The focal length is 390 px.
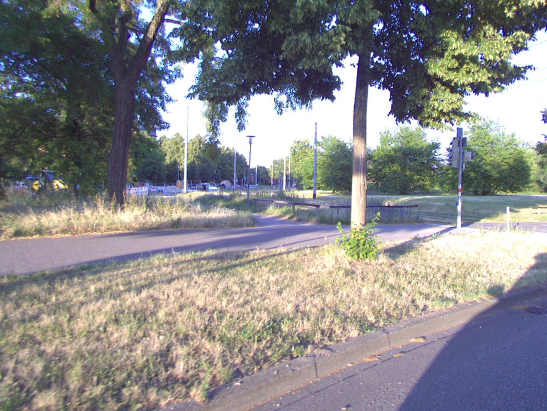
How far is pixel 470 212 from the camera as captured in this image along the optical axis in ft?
79.4

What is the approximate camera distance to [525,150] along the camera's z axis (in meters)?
45.4

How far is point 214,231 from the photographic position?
11095 millimetres

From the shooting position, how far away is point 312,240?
405 inches

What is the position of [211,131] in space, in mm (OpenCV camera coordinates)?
(-2303, -2623, 14286)

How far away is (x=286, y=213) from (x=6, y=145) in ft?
45.1

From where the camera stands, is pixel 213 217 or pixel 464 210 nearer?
pixel 213 217

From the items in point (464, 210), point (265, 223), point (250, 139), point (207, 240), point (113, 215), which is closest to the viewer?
point (207, 240)

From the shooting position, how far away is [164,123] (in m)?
22.3

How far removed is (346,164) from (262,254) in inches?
1921

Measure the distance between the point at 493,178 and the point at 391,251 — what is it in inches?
1758

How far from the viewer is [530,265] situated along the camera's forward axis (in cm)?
708

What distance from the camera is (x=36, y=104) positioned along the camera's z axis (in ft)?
54.6

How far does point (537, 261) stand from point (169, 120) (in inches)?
779

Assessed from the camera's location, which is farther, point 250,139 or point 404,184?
point 404,184

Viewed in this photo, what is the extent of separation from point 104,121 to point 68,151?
88.5 inches

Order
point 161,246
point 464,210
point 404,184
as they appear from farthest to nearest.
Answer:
point 404,184 → point 464,210 → point 161,246

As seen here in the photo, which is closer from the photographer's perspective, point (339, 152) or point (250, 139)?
point (250, 139)

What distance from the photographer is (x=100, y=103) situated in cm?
1819

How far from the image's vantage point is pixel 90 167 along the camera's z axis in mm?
22192

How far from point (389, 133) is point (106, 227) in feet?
162

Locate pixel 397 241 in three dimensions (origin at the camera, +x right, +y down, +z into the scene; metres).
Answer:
(3.21, 0.89, 10.24)

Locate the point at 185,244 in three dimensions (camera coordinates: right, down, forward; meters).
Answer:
(-2.02, 0.86, 9.01)
